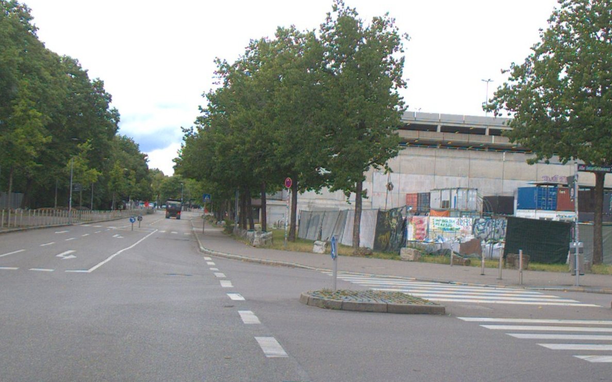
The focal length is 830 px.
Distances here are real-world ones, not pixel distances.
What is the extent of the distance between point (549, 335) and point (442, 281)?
11250mm

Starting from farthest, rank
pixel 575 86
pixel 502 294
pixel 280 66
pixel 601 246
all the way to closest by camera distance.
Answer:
pixel 280 66 > pixel 601 246 > pixel 575 86 > pixel 502 294

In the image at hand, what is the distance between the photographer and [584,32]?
32323 millimetres

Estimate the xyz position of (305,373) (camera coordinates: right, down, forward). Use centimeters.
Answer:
(0, 171, 814)

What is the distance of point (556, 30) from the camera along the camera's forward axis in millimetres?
31479

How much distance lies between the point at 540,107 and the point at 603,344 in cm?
1986

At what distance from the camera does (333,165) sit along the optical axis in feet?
128

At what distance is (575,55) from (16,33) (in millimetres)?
33452

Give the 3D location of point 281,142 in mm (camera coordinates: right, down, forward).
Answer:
(-1087, -2069, 37425)

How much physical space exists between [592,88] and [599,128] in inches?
55.1

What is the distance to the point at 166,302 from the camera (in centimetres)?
1431

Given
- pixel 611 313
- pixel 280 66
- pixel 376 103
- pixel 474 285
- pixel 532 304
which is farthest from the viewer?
pixel 280 66

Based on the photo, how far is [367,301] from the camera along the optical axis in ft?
46.7

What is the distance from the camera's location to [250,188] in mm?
60586

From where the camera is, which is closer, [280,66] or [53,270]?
[53,270]

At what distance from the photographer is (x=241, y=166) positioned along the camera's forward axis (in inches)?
2000

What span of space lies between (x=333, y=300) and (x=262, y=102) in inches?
1416

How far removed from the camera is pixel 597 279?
80.3ft

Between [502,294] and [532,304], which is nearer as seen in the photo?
[532,304]

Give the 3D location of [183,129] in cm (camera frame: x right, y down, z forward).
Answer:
(-787, -372, 5344)

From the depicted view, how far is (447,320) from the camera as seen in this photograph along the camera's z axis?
42.7 feet

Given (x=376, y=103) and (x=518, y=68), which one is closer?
(x=518, y=68)

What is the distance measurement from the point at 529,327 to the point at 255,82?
3172 cm
